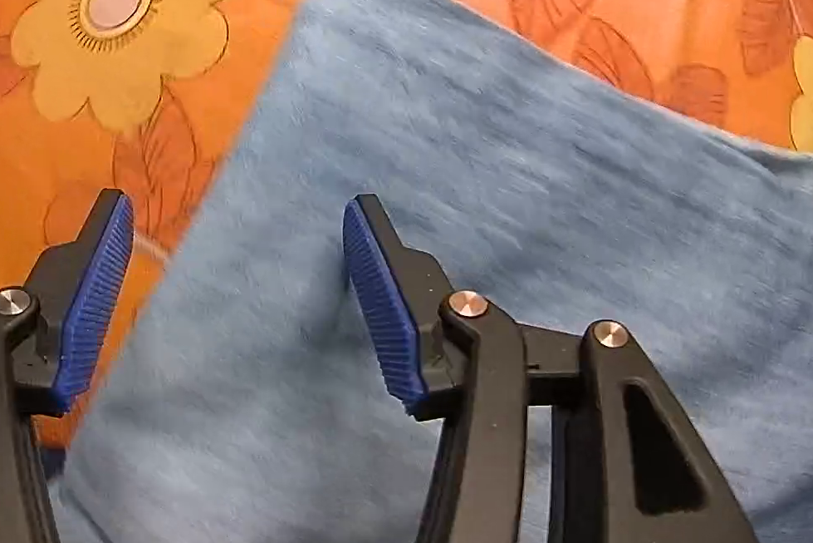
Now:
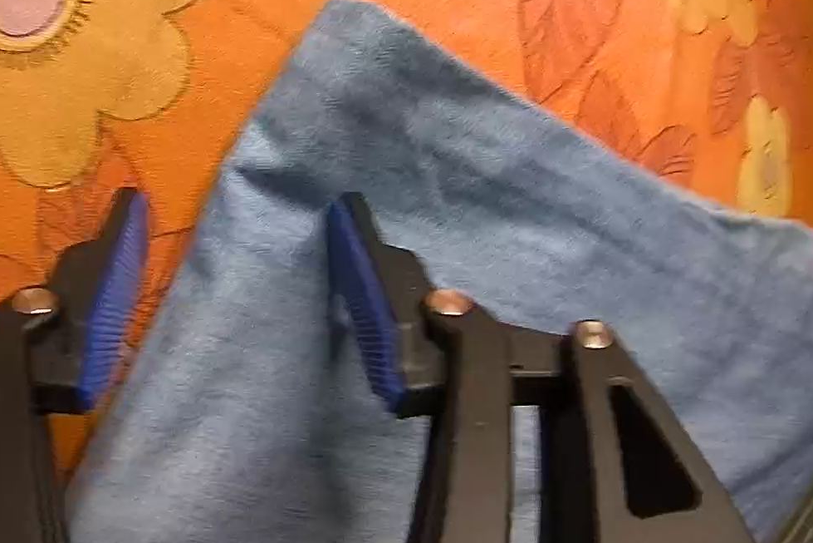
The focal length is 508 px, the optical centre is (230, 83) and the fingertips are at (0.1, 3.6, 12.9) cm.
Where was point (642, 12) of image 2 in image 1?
out of view
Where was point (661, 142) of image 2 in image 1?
[680, 83]
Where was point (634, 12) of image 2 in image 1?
out of view
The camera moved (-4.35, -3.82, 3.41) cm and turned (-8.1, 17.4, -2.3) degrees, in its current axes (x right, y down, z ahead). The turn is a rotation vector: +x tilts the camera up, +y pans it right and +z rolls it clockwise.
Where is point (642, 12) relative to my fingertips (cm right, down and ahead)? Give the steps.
Match in image 1: out of view, so can't triangulate
Depth ≈ 14.7 cm
Right of the camera ≈ 16.0 cm
Down from the camera ≈ -2.7 cm
From the fingertips = (right, down, depth) − fingertips = (16.0, -2.7, 14.7) − (0.1, 3.6, 12.9) = (15.9, -6.3, 1.8) cm
Would closing now pinch that exact spot? no
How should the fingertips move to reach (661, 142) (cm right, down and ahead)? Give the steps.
Match in image 1: (680, 83)
Lens distortion: too large to triangulate
Depth ≈ 13.7 cm
Right of the camera ≈ 16.1 cm
Down from the camera ≈ 2.2 cm
From the fingertips = (right, down, depth) − fingertips = (16.1, 2.2, 13.7) − (0.1, 3.6, 12.9) = (16.0, -1.4, 0.8) cm
Would closing now pinch that exact spot? no
